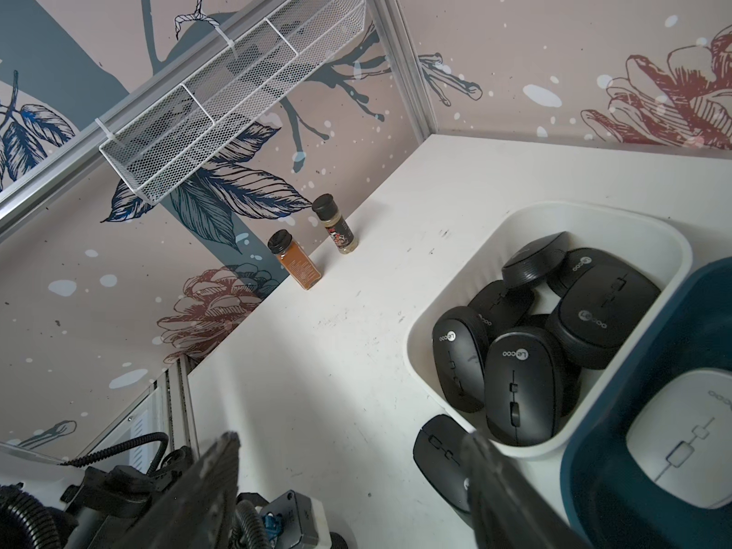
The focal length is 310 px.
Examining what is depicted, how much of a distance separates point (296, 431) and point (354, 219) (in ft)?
1.280

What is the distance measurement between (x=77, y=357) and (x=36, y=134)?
352mm

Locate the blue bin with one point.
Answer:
(722,285)

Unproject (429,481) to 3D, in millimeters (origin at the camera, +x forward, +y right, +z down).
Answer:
(284, 57, 174)

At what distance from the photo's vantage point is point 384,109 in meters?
0.693

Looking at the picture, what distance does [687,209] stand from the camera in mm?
349

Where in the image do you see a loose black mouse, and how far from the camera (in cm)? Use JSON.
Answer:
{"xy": [437, 451], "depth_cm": 29.2}

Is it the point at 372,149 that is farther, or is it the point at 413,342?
the point at 372,149

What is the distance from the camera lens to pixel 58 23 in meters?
0.382

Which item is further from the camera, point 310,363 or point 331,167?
point 331,167

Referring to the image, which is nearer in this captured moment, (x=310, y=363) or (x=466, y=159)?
(x=310, y=363)

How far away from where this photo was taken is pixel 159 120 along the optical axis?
1.458ft

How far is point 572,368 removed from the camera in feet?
0.893

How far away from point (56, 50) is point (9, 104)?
0.303 ft

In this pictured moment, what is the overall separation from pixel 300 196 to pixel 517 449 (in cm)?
56.7

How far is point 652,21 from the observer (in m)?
0.370

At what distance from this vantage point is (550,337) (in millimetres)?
276

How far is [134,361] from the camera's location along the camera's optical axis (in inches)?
23.10

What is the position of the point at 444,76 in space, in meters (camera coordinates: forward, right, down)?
(0.632, 0.158, -0.378)
